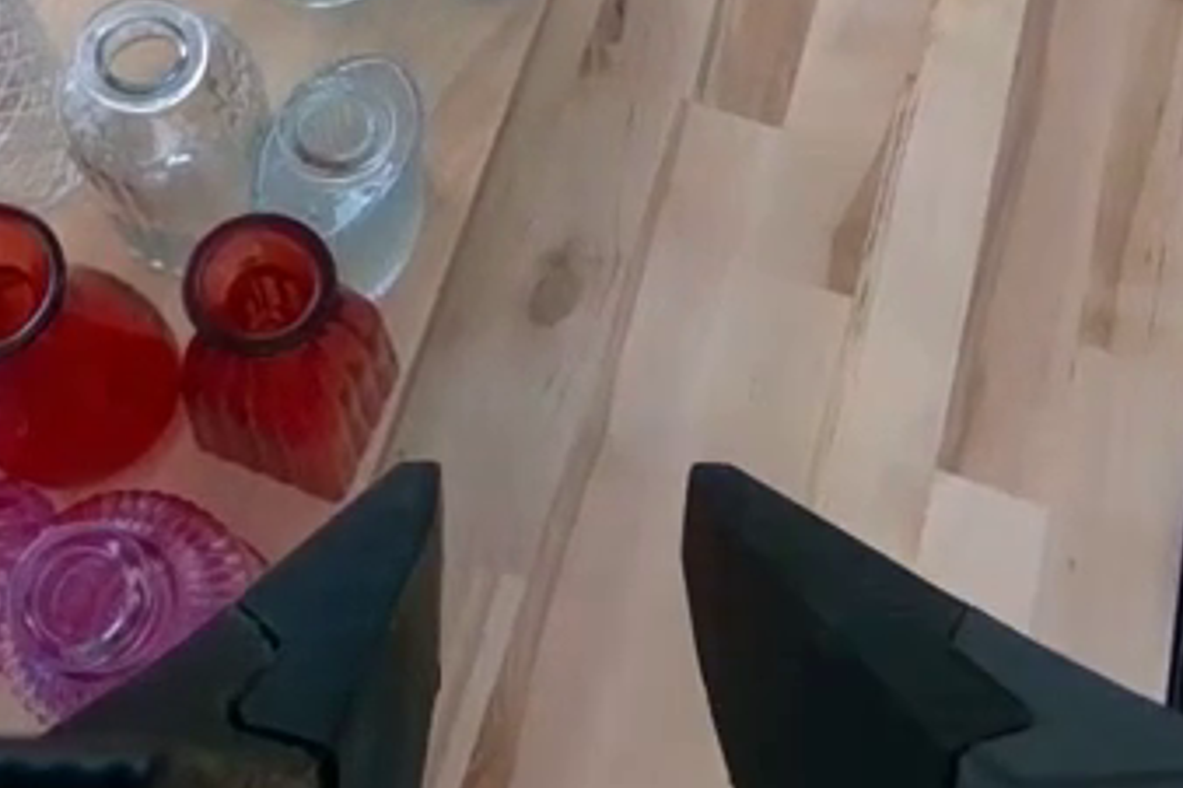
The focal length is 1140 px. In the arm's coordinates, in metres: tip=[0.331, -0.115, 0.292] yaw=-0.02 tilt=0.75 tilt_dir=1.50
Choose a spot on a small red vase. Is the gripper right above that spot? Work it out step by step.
Small red vase: pixel (54, 337)
Spot straight below the gripper: (467, 716)
Error right in the picture ~ -0.113 m
Error up in the picture ~ 0.084 m
Picture right, in the arm's axes = (cos(yaw), sin(yaw)) = (cos(-0.02), sin(-0.02)) = (1.000, -0.020)
Picture up, in the arm's axes = (-sin(yaw), cos(yaw)) = (0.020, 1.000)
Move = error right * picture right + error up * picture up = -0.113 * (1.000, -0.020) + 0.084 * (0.020, 1.000) = (-0.111, 0.086) m
New position = tip + move = (0.331, -0.115) + (-0.111, 0.086) = (0.220, -0.029) m
Length of the move = sqrt((-0.111)**2 + 0.086**2) = 0.140 m
Lined up (within 0.02 m)? 0.140 >= 0.02, so no
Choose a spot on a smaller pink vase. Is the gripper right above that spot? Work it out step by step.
Smaller pink vase: pixel (138, 569)
Spot straight below the gripper: (467, 716)
Error right in the picture ~ -0.076 m
Error up in the picture ~ 0.019 m
Picture right, in the arm's axes = (cos(yaw), sin(yaw)) = (cos(-0.02), sin(-0.02)) = (1.000, -0.020)
Picture up, in the arm's axes = (-sin(yaw), cos(yaw)) = (0.020, 1.000)
Move = error right * picture right + error up * picture up = -0.076 * (1.000, -0.020) + 0.019 * (0.020, 1.000) = (-0.076, 0.021) m
New position = tip + move = (0.331, -0.115) + (-0.076, 0.021) = (0.255, -0.094) m
Length of the move = sqrt((-0.076)**2 + 0.021**2) = 0.079 m
Lined up (within 0.02 m)? 0.079 >= 0.02, so no
